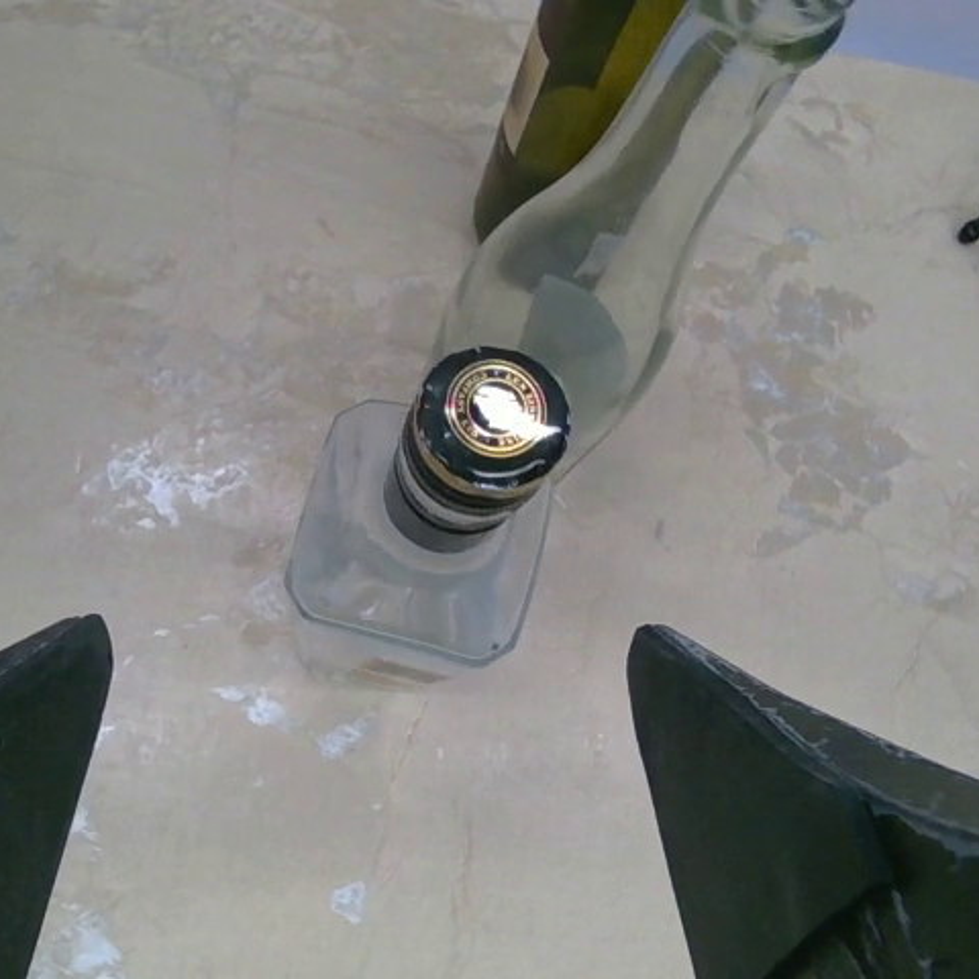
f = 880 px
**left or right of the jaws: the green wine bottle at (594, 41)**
My answer: right.

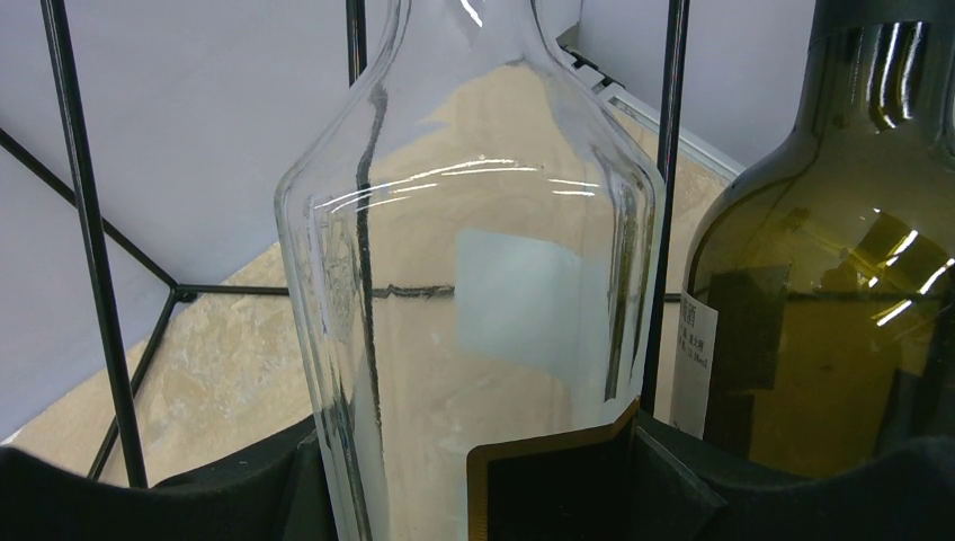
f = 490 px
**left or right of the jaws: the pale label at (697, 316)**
My answer: right.

